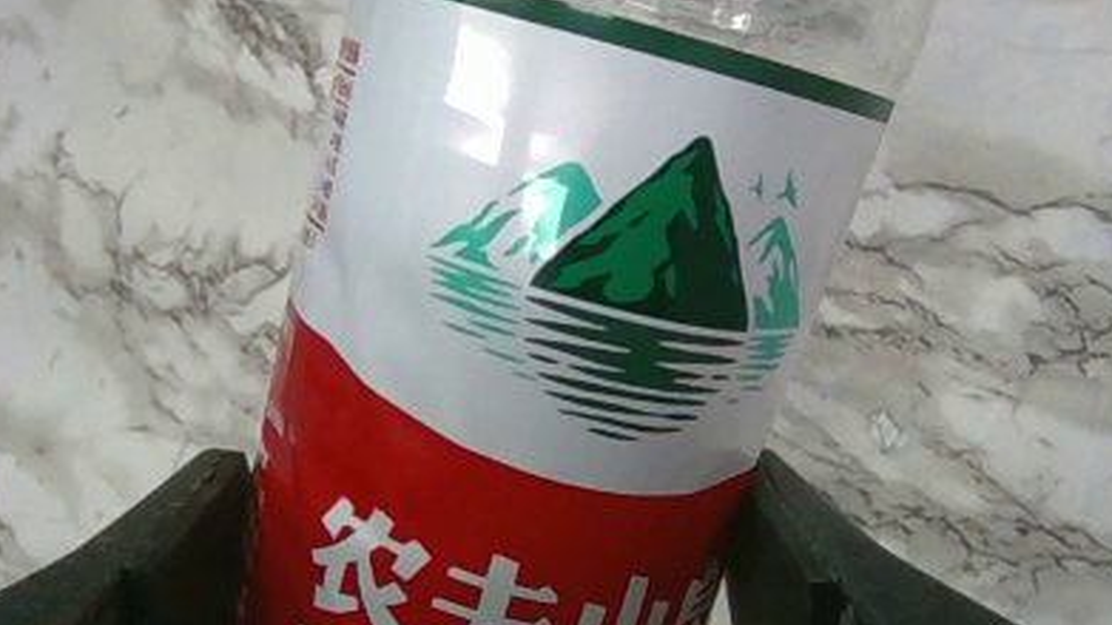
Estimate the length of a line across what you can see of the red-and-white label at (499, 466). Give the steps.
Real size ≈ 4.6 cm
Opposite edges: (270, 406), (724, 526)
Size in the image = √((724 − 270)² + (526 − 406)²) = 470 px
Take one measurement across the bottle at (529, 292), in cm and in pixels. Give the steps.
Real size ≈ 4.8 cm
Opposite edges: (302, 247), (793, 345)
Size in the image = √((793 − 302)² + (345 − 247)²) = 501 px
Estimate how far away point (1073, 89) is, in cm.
33.5
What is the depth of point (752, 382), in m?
0.115
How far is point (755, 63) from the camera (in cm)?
10.4
